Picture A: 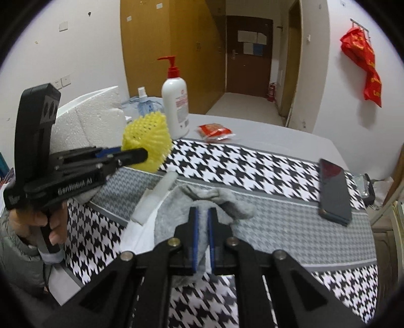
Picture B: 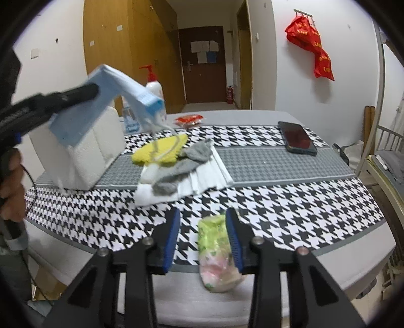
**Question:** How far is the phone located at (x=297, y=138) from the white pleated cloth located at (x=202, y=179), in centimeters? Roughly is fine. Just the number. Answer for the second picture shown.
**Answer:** 26

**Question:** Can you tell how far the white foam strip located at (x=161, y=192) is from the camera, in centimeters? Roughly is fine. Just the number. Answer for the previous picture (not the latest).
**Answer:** 24

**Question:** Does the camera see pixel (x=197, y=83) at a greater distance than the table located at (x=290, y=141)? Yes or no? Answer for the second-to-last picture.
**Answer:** Yes.

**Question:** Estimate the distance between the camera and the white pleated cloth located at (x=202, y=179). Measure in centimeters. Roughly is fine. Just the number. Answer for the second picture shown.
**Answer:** 24

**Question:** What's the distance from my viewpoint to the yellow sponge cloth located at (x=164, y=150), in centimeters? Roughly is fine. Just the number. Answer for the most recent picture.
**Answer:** 28

